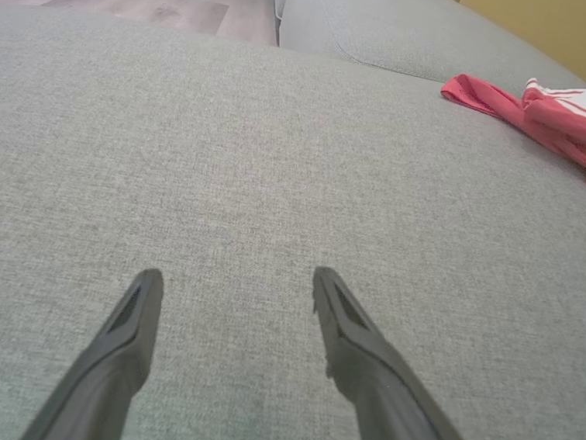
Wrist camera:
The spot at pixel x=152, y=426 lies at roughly 0.107 m from the camera.
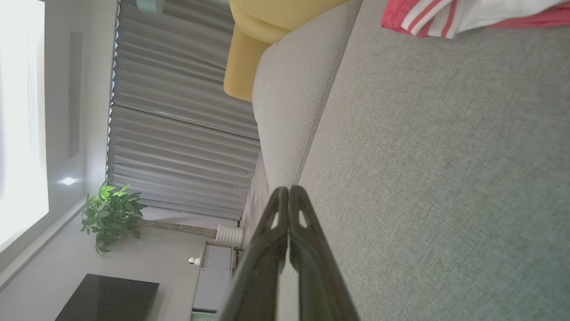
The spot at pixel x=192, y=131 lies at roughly 3.716 m from the camera.
